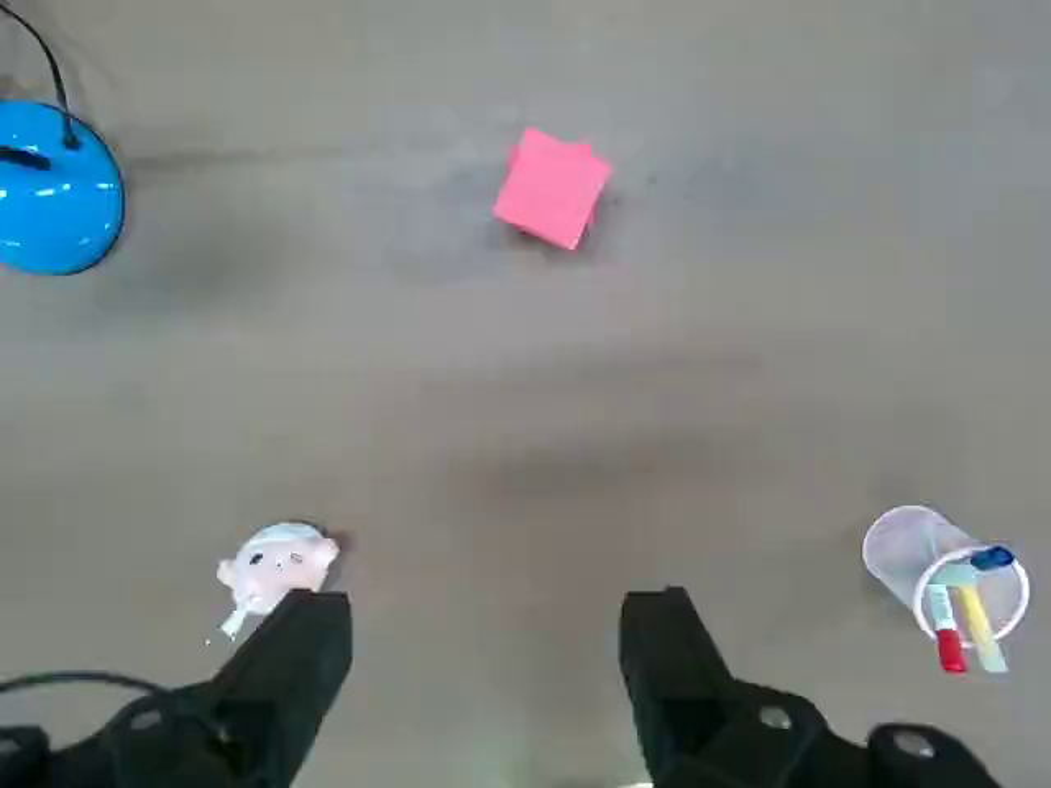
In reality, the red block is 6.1 centimeters wide.
The distance from the camera to the red block is 41.5 centimeters.
